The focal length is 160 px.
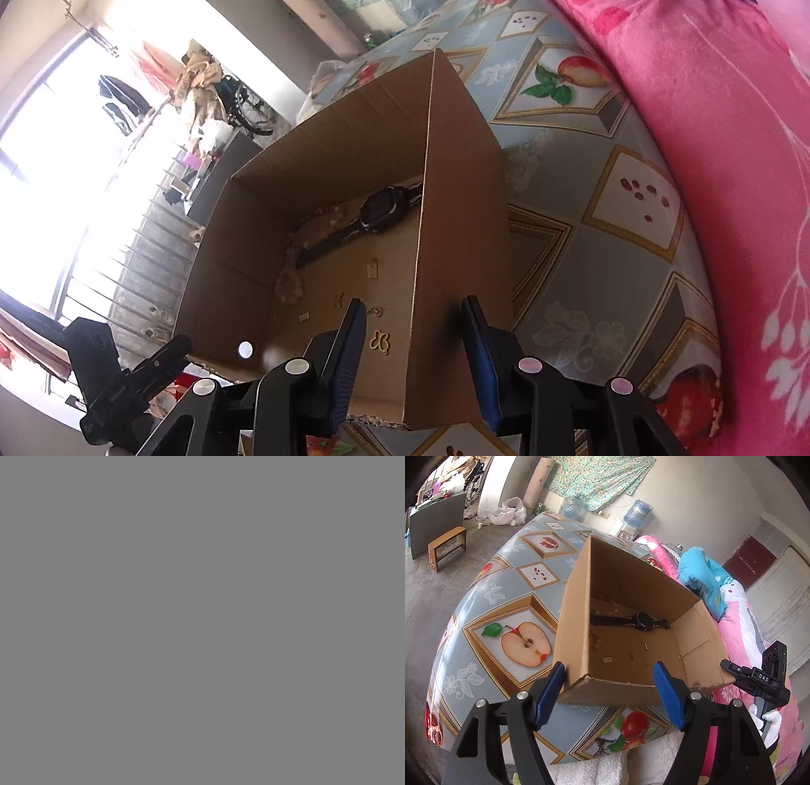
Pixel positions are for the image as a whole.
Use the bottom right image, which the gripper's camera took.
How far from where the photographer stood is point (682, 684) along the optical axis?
3.20 inches

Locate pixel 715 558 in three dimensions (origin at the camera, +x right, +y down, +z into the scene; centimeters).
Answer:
(202.1, -128.8, 222.1)

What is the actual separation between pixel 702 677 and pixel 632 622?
17.8cm

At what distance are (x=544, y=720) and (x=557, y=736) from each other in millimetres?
95

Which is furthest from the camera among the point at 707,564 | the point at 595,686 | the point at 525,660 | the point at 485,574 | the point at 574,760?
the point at 707,564

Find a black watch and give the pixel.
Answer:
[642,620]

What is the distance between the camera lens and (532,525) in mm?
361

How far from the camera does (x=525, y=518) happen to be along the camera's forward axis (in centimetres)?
116.6

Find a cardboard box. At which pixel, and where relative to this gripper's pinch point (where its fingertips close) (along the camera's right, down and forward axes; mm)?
(572, 638), offset (-29, -26, -3)

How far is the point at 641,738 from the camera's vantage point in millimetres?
177

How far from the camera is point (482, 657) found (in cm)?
13.2

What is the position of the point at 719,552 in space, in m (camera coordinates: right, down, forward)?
(2.055, -1.385, 2.105)

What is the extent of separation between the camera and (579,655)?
0.336ft

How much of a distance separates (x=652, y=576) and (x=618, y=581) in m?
0.061

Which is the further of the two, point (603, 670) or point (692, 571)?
point (692, 571)

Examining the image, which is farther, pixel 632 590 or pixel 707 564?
pixel 707 564

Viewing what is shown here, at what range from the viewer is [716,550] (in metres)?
2.072

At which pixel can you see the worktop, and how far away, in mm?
(488, 598), 177 mm

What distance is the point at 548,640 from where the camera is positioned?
196 millimetres

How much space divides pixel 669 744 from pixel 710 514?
9.158ft
